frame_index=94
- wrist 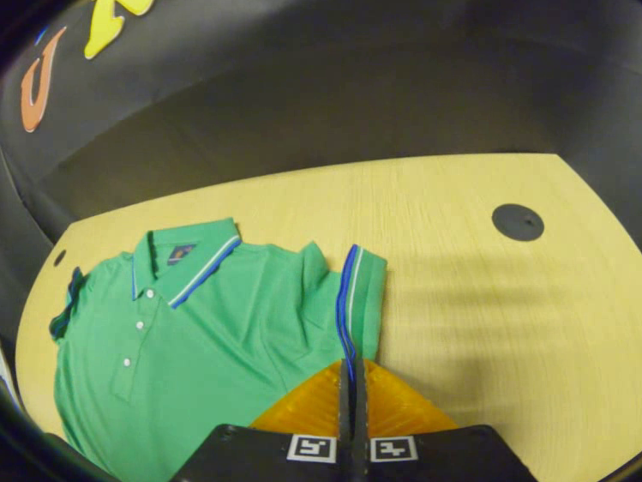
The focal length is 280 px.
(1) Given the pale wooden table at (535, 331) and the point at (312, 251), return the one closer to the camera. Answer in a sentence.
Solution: The pale wooden table at (535, 331) and the point at (312, 251) differ in depth, and the closer of them is the pale wooden table at (535, 331).
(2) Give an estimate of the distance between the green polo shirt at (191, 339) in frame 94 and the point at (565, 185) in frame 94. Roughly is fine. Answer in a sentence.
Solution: The 3D distance between the green polo shirt at (191, 339) in frame 94 and the point at (565, 185) in frame 94 comes to 443 millimetres.
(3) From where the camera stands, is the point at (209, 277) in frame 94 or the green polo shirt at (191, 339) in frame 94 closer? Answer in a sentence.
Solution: Of the two, the point at (209, 277) in frame 94 and the green polo shirt at (191, 339) in frame 94, the one nearest the camera is the green polo shirt at (191, 339) in frame 94.
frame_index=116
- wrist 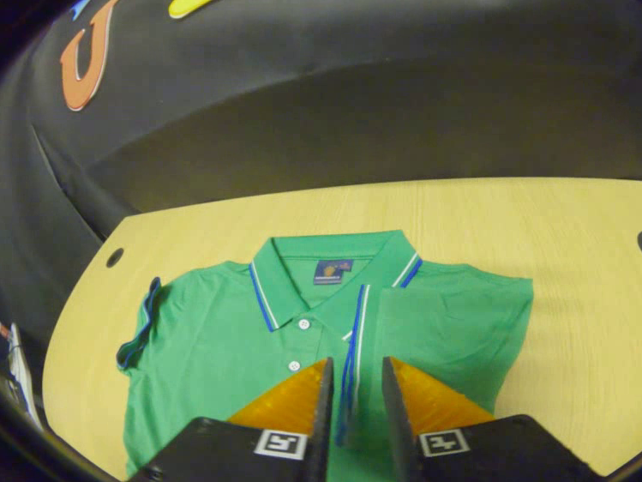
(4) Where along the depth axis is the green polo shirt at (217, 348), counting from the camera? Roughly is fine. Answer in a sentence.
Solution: The green polo shirt at (217, 348) sits 227 millimetres from the camera.
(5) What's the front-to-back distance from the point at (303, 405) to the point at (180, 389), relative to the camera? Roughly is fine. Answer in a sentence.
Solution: Compared with the point at (303, 405), the point at (180, 389) is farther from the lens by 107 millimetres.
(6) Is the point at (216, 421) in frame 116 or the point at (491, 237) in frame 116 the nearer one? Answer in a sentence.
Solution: When the point at (216, 421) in frame 116 and the point at (491, 237) in frame 116 are compared by distance to the camera, the closer is the point at (216, 421) in frame 116.
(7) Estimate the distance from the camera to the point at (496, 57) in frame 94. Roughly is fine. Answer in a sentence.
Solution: The range from the camera to the point at (496, 57) in frame 94 is 174 millimetres.
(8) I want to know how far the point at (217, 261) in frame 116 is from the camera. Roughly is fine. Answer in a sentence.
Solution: The distance between the lens and the point at (217, 261) in frame 116 is 338 millimetres.
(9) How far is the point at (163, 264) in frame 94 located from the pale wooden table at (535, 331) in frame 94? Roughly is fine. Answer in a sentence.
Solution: A string stretched from the point at (163, 264) in frame 94 to the pale wooden table at (535, 331) in frame 94 would measure 375 millimetres.
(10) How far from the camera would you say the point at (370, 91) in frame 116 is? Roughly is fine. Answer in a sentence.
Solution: The point at (370, 91) in frame 116 is at a depth of 230 millimetres.
